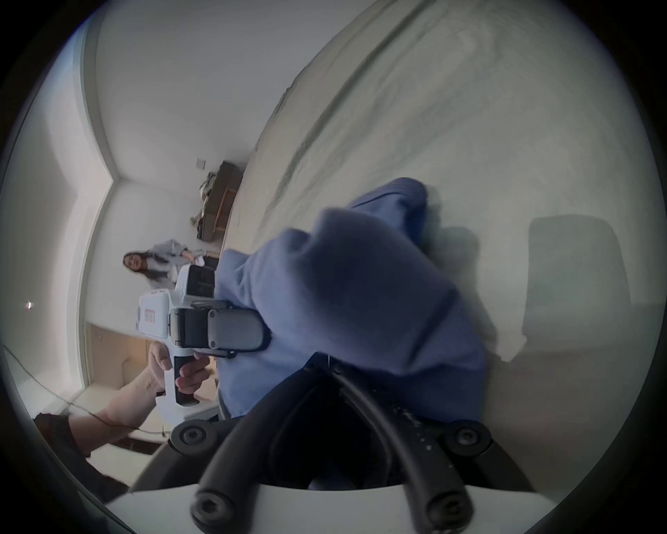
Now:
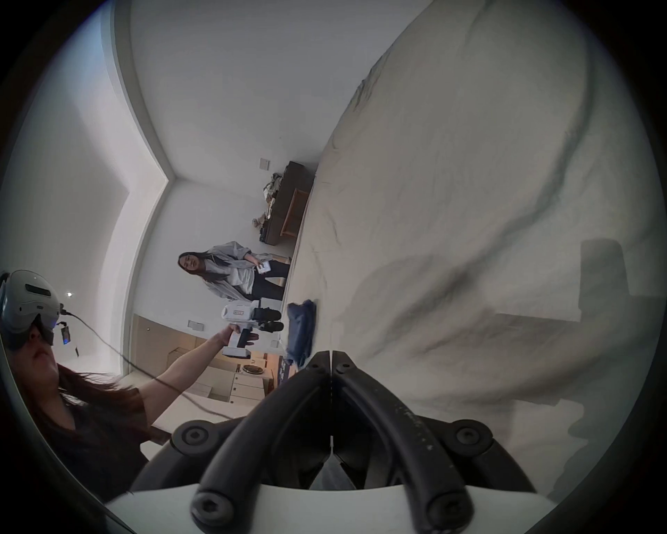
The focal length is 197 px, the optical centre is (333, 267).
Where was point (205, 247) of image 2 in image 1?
[146, 246]
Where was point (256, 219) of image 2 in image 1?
[193, 217]
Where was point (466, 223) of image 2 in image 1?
[266, 205]
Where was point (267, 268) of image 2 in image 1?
[201, 263]
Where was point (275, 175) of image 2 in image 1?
[210, 174]
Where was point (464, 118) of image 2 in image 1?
[290, 137]
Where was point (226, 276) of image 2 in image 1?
[166, 274]
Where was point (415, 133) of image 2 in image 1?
[276, 148]
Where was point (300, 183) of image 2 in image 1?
[231, 181]
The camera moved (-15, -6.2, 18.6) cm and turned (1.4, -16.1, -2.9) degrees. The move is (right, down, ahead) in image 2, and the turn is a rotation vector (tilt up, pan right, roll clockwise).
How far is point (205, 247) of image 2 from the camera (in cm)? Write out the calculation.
Same point in image 1: (146, 246)
Lens distortion: too large to triangulate
Depth by eye ≈ 213.4 cm
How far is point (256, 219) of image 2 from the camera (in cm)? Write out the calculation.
Same point in image 1: (193, 217)
Lens distortion: too large to triangulate
Depth by eye ≈ 238.4 cm
